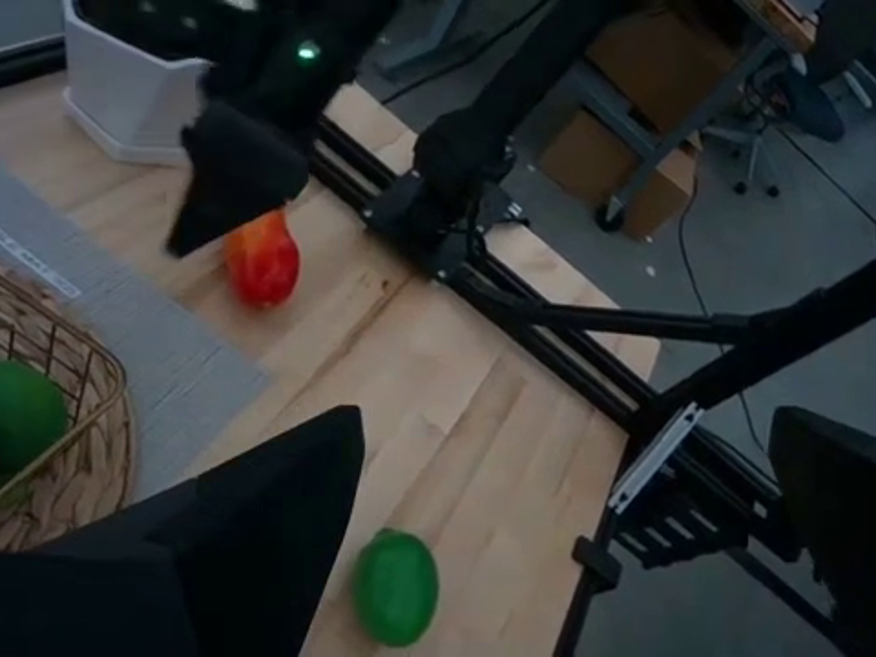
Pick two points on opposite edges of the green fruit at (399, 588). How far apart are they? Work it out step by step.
Actual size: about 6.3 cm
Endpoints: (354, 588), (437, 588)
Apparent size = 437 - 354 = 83 px
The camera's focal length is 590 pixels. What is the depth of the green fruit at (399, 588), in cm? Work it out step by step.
Distance from the camera = focal length * actual size / apparent size = 590 * 6.3 / 83 = 44.8 cm
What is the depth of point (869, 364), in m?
3.34
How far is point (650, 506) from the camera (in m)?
0.81
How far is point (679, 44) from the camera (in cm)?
214.8
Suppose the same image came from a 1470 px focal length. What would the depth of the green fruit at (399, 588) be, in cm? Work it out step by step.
Distance from the camera = focal length * actual size / apparent size = 1470 * 6.3 / 83 = 111.6 cm
